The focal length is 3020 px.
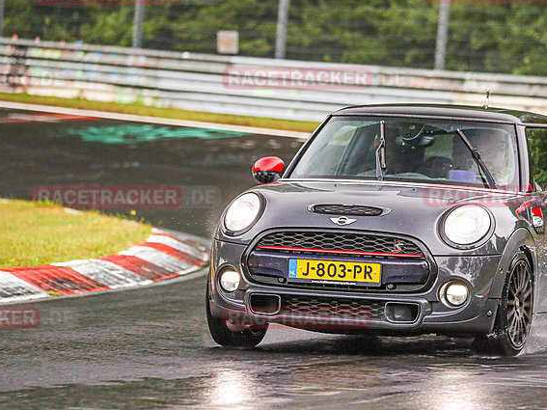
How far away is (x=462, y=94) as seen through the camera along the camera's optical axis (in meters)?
44.2

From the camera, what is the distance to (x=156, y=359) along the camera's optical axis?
1573 cm

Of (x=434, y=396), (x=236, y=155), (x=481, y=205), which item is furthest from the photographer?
(x=236, y=155)

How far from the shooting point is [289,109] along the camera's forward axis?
156ft

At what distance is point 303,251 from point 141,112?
3292 centimetres

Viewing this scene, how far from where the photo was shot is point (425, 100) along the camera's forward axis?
4401cm

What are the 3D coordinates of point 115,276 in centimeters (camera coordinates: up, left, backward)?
(-53, 117, -2231)

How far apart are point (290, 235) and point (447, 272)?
3.02ft

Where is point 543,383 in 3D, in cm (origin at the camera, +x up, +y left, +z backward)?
(-87, -131, -1463)

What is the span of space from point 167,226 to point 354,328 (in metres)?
12.2

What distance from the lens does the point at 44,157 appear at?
38.0 meters

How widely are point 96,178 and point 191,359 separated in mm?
18678

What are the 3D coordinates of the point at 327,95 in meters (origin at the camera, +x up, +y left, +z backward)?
(1.69, -0.83, -46.28)

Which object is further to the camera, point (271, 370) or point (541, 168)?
point (541, 168)

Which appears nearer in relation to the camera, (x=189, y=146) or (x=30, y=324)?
(x=30, y=324)

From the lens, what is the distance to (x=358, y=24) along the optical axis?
4925 centimetres

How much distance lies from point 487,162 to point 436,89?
2707 centimetres

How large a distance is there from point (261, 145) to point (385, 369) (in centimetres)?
2634

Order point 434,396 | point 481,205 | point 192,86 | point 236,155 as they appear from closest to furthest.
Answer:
point 434,396 < point 481,205 < point 236,155 < point 192,86

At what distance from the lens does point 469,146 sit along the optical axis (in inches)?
700

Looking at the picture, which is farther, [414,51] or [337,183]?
[414,51]

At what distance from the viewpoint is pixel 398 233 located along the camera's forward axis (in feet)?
51.6

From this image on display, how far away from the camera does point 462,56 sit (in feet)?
173
